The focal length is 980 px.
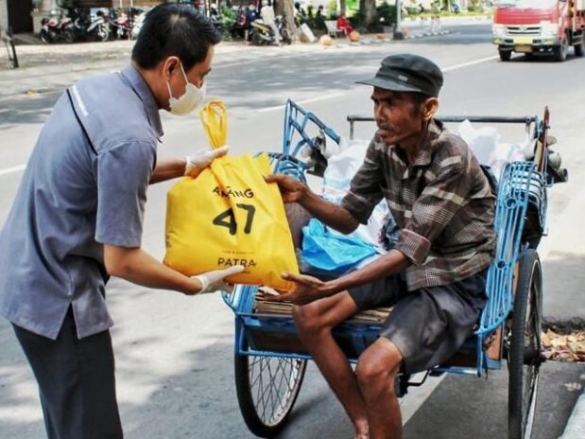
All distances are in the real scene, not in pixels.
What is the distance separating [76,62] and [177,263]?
2037cm

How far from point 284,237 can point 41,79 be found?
16.4 meters

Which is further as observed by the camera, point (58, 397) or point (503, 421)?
point (503, 421)

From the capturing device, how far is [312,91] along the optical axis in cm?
1547

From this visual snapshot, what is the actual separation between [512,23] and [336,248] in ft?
63.9

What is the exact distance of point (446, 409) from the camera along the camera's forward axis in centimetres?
411

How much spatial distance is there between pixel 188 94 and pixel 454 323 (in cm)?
125

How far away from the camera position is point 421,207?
3.22 meters

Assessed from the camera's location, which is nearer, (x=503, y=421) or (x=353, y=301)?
(x=353, y=301)

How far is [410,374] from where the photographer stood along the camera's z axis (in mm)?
3223

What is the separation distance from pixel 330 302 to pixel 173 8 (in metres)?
1.24

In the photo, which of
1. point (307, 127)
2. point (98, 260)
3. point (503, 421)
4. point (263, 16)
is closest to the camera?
point (98, 260)

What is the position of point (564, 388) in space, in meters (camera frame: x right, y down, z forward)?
(1.21, 0.75, 4.35)

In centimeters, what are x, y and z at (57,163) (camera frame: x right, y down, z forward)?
(-56, -13, 232)

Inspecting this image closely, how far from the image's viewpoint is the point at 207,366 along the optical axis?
181 inches

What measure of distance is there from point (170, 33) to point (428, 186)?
46.6 inches

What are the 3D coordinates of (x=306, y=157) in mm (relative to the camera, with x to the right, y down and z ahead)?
(67, -291, 4598)

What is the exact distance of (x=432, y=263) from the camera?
332 cm

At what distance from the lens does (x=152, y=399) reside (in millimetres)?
4230

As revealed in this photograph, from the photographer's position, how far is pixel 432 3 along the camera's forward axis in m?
64.3

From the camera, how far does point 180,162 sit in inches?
121

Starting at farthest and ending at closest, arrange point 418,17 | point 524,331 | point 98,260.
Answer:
point 418,17, point 524,331, point 98,260

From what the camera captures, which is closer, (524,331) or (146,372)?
(524,331)
